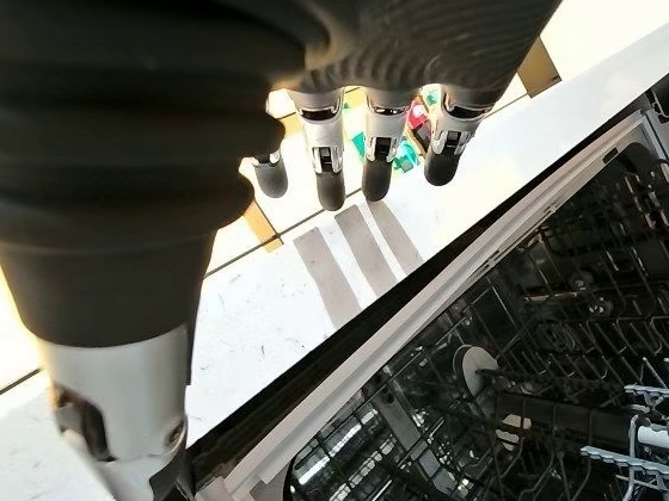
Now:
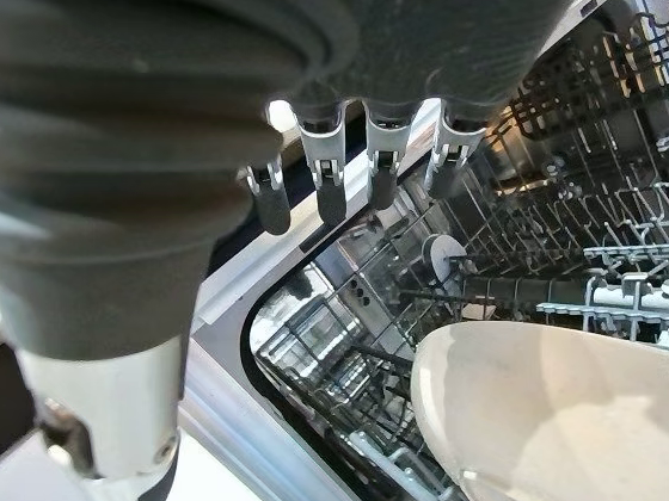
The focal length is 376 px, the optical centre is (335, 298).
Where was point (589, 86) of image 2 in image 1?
[613, 215]
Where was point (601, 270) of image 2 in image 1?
[643, 407]
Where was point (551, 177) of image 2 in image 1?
[580, 290]
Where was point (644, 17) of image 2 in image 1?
[664, 163]
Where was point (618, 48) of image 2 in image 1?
[640, 187]
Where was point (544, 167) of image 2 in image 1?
[572, 281]
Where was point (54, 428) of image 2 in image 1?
on the gripper
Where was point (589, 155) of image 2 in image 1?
[618, 274]
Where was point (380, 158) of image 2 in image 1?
moved
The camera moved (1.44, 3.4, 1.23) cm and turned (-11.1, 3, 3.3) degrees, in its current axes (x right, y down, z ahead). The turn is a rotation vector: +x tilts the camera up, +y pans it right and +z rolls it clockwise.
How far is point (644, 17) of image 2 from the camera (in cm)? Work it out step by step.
In image 1: (664, 163)
Lens distortion: small
Without the rotation = (664, 163) rotated by (11.1, -3, -3.3) degrees = (650, 62)
Parallax in y = 62 − 17 = 45 px
Pixels from centre = 62 − 298 = -236 px
Depth = (focal length × move down − pixels from centre × move ahead) ÷ parallax = (376 × 3.4 − (-236) × 1.23) ÷ 45 = (1278.4 − (-290.28)) ÷ 45 = 1568.68 ÷ 45 = 34.9 cm
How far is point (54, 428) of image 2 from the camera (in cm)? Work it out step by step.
In image 1: it moves with the camera, so can't triangulate
Depth ≈ 7.2 cm
